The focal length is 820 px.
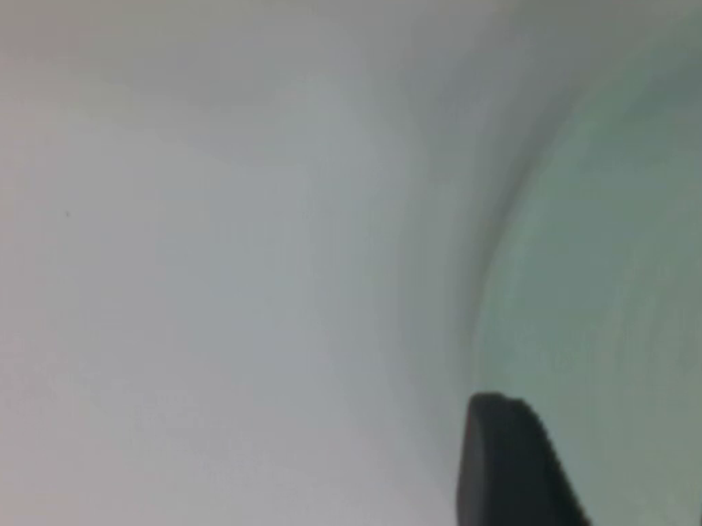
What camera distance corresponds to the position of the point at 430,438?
0.188 meters

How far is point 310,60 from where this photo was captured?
0.179 m

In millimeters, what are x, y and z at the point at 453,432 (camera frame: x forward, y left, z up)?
(189, -23, -39)

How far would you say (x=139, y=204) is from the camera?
0.174 m

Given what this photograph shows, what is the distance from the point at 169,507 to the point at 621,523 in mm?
105

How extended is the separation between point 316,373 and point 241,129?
2.22 inches

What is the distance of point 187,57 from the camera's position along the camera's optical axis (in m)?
0.175

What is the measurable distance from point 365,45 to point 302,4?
1.6 centimetres

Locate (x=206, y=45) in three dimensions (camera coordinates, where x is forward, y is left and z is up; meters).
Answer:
(0.175, 0.031, 0.047)

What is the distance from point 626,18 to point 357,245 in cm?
8.1

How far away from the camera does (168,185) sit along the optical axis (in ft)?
0.574

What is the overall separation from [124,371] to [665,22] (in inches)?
5.74

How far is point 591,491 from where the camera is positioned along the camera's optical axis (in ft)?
0.643

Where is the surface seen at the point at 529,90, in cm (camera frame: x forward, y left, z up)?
(18.9, -4.0, 3.9)

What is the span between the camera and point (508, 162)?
0.189m

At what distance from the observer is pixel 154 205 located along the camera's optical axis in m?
0.175

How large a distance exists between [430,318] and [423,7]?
2.74 inches

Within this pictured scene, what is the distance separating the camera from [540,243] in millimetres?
191
